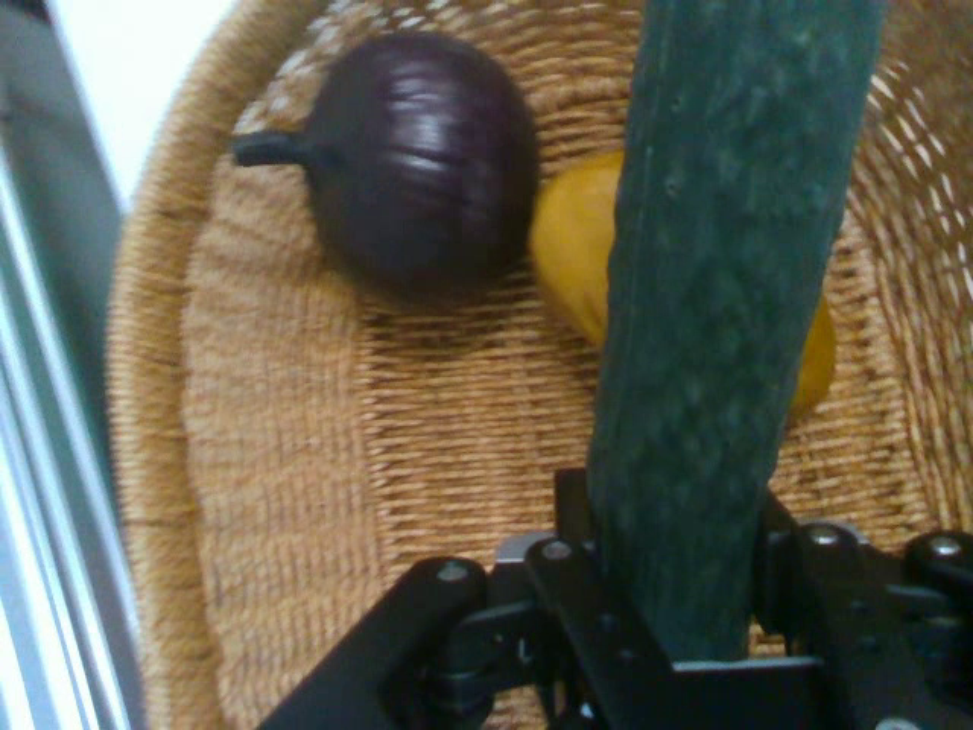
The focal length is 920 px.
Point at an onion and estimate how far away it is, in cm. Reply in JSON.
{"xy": [411, 160], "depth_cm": 24.9}
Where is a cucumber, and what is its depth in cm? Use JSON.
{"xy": [724, 304], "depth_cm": 12.8}
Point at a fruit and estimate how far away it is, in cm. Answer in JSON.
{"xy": [570, 250], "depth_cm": 24.2}
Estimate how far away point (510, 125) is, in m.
0.26
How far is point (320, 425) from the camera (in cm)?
31.8
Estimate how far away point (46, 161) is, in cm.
38.7
